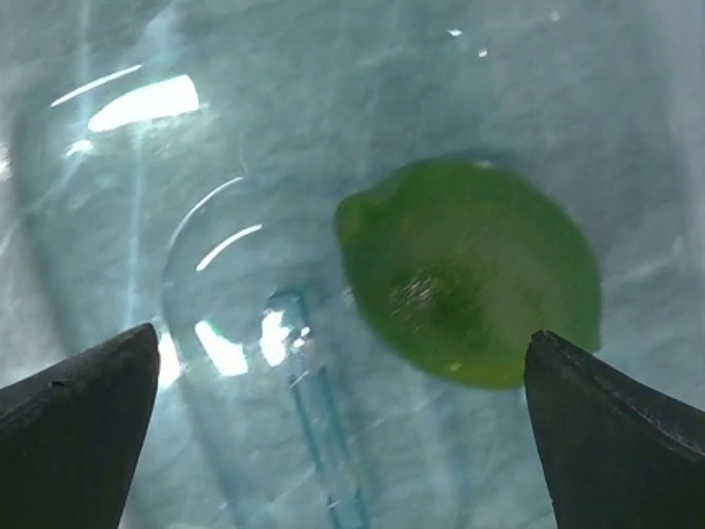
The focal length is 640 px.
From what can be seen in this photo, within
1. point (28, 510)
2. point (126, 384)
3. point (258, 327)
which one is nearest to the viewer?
point (28, 510)

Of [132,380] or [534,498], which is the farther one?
[534,498]

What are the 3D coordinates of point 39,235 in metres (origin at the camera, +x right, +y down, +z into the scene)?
(-0.116, -0.011, 0.236)

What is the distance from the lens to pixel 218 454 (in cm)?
25.6

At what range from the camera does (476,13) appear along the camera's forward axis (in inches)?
8.51

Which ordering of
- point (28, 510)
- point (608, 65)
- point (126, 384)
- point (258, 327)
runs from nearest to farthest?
point (28, 510), point (126, 384), point (608, 65), point (258, 327)

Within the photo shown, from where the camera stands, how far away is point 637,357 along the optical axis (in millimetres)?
244

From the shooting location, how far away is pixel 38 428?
97 millimetres

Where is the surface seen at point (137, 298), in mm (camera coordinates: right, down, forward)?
(-81, 13, 241)

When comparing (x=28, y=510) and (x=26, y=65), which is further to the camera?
(x=26, y=65)

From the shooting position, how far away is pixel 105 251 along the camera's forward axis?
0.24 m

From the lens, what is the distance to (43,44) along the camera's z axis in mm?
221

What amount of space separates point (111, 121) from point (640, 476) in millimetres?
204

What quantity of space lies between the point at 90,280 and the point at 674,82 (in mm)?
223

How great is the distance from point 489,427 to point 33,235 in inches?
7.41

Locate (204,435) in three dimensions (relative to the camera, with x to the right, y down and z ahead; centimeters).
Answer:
(-5.9, 6.8, 25.4)

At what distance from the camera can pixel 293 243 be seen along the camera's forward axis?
0.23 metres

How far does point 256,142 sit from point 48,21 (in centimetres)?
8.1

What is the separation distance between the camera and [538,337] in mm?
141

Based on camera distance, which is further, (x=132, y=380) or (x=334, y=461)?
(x=334, y=461)

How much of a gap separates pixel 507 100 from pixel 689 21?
6.7 centimetres

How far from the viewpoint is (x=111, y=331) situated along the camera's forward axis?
0.803 feet

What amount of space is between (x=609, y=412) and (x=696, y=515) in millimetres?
25
